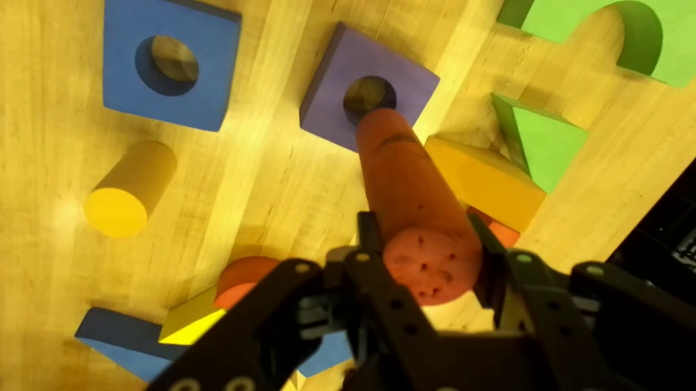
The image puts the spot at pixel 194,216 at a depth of 350 millimetres.
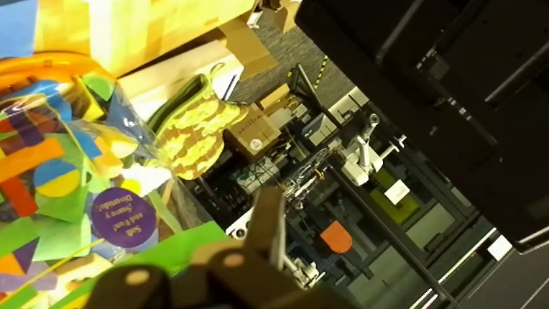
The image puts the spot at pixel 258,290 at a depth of 103 millimetres.
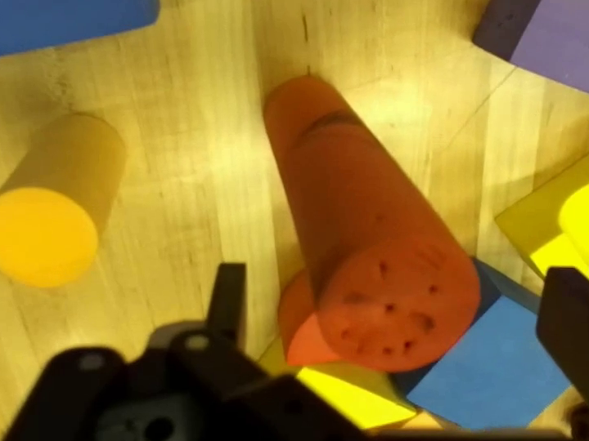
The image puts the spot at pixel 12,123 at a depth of 254 millimetres.
